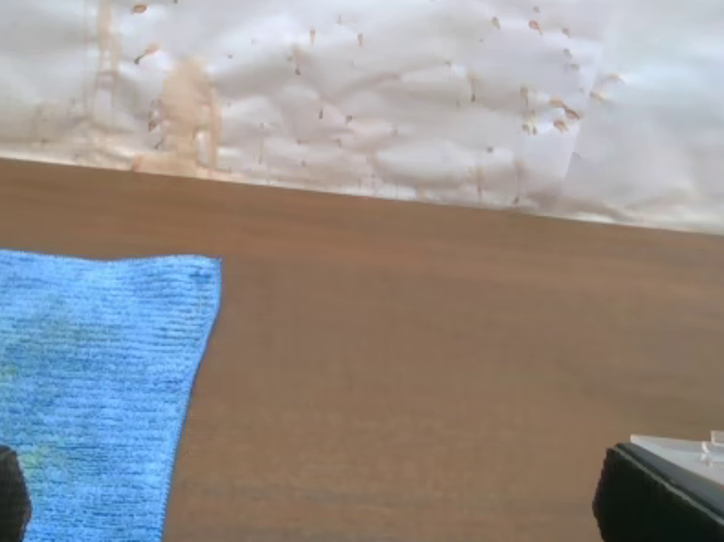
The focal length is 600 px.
From where this photo was taken, how far away is the wall covering at (459, 59)? Answer in cm. Round it. Write numbers in words.
Fifty-seven centimetres
distance camera the point at (2, 108)
Answer in cm. Round it. Write numbers in words.
Fifty-five centimetres
Distance of the point at (602, 238) from the lens? Answer in cm. Round it. Write numbers in words.
Sixty-two centimetres
How much more distant than the point at (96, 359) is the point at (589, 271)? Answer in cm. Round it. Write numbers in words.
Twenty-one centimetres
Need the camera-distance difference: the point at (220, 59) minus the point at (222, 455). Answer in cm. Round it. Write numbers in words.
Twenty-four centimetres
